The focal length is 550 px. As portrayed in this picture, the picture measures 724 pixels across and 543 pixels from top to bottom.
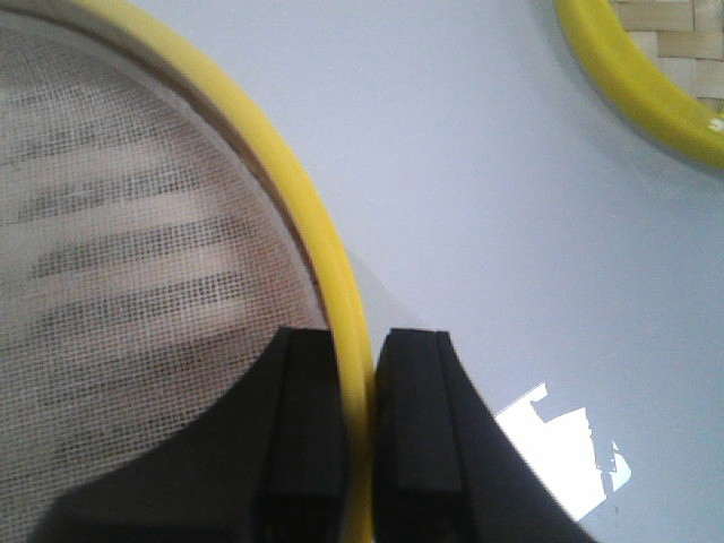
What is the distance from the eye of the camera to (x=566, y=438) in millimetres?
237

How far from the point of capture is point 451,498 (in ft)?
0.237

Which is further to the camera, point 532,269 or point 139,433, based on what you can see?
point 532,269

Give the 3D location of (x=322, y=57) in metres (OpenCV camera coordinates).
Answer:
(-0.019, -0.090, 0.265)

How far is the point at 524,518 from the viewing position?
6.7cm

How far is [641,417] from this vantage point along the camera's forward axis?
24.3 cm

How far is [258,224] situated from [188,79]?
51 mm

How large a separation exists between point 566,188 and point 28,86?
219 mm

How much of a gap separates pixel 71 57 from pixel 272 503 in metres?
0.146

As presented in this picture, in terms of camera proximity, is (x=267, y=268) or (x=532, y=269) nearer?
(x=267, y=268)

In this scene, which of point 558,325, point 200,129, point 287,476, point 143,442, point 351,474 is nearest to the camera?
point 287,476

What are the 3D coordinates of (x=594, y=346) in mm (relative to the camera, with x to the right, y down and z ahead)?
(103, 44, 248)

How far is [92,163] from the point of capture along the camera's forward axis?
0.544ft

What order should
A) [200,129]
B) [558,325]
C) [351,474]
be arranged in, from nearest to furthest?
1. [351,474]
2. [200,129]
3. [558,325]

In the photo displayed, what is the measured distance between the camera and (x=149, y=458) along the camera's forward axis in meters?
0.072

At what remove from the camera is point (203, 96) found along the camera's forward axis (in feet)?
0.418

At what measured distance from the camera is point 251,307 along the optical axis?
15.6cm

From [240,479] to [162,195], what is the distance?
114 millimetres

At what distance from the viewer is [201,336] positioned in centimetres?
15.3

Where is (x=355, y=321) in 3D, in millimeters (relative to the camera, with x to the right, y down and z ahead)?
(-1, 14, 105)

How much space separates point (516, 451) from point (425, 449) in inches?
0.52

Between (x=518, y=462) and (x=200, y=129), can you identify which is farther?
(x=200, y=129)

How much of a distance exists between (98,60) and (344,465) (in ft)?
0.459
